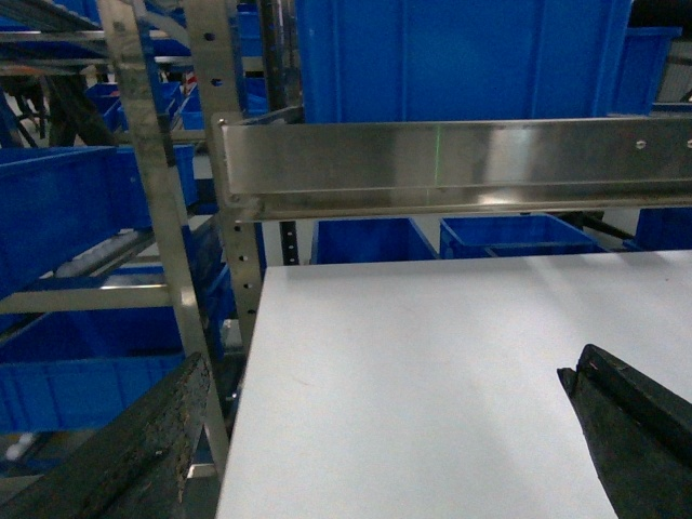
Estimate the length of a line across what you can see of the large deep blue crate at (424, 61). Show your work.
Physical size ≈ 32.5 cm
Edge pixels: (301, 61), (617, 61)
Size in the image = 617 - 301 = 316 px
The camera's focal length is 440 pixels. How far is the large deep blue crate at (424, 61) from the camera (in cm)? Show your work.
Depth = focal length · physical size / size in the image = 440 · 32.5 / 316 = 45.3 cm
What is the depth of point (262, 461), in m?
0.315
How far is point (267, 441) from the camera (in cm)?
33.0
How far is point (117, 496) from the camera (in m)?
0.067
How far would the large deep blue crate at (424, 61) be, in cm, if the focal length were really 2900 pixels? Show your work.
Depth = focal length · physical size / size in the image = 2900 · 32.5 / 316 = 298.3 cm
